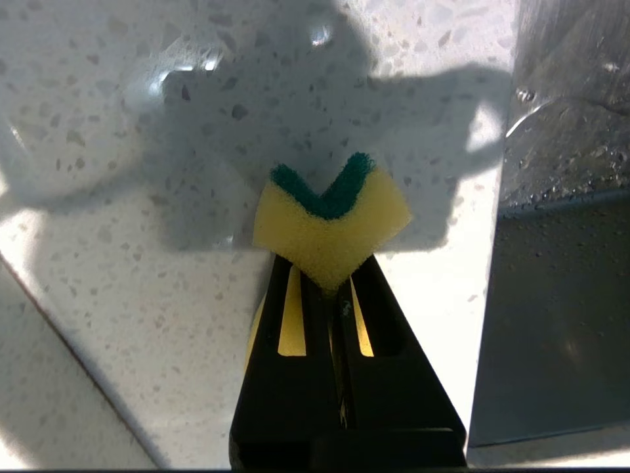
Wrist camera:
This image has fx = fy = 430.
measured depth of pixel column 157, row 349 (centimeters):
16
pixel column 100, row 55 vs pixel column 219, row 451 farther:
pixel column 219, row 451
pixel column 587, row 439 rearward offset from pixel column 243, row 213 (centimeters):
11
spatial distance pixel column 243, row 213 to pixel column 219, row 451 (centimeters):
13
